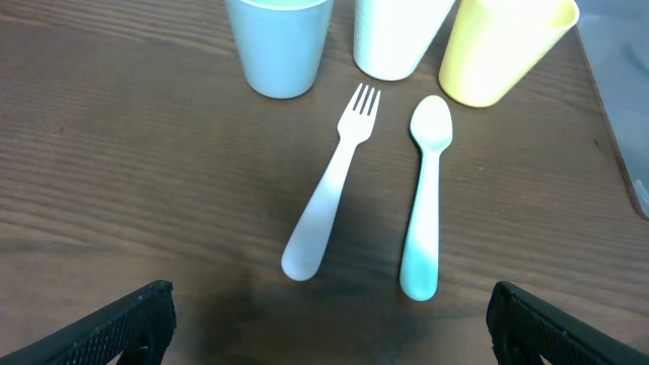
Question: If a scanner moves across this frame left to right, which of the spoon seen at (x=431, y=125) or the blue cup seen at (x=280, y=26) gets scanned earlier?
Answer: the blue cup

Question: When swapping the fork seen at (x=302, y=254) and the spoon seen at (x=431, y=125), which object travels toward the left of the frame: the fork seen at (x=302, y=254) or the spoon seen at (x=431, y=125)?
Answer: the spoon

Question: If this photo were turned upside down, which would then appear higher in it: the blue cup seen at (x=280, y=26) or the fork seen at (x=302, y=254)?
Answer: the fork

